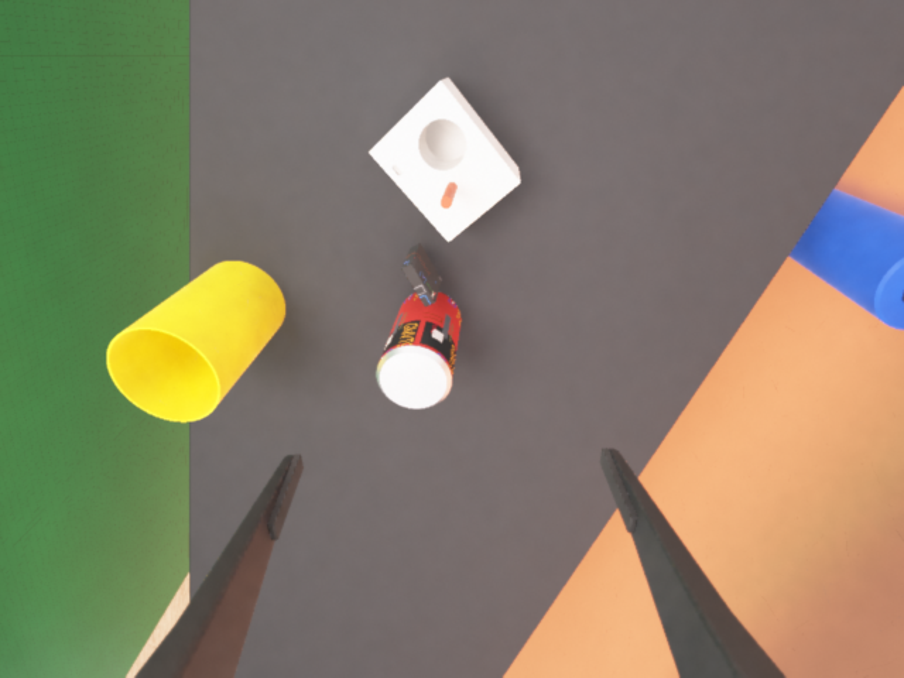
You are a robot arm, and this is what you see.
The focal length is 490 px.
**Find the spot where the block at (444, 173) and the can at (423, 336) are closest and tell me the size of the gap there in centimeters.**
Approximately 7.4 centimeters

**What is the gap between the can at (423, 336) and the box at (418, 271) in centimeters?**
Approximately 0.5 centimeters

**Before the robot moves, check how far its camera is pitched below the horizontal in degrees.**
Approximately 60 degrees

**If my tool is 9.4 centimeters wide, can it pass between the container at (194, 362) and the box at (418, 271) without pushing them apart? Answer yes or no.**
Yes

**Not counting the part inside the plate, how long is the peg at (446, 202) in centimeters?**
Approximately 5.0 centimeters

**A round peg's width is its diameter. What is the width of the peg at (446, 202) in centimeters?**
Approximately 0.9 centimeters

